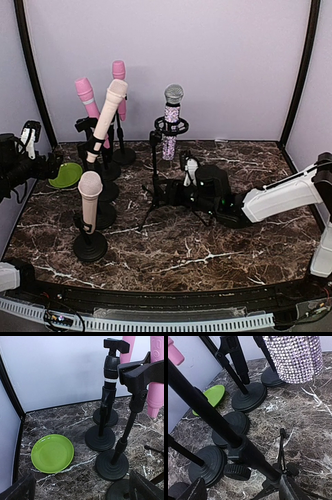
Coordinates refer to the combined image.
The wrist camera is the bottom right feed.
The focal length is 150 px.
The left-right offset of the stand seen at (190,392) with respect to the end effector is 3 centimeters to the left.
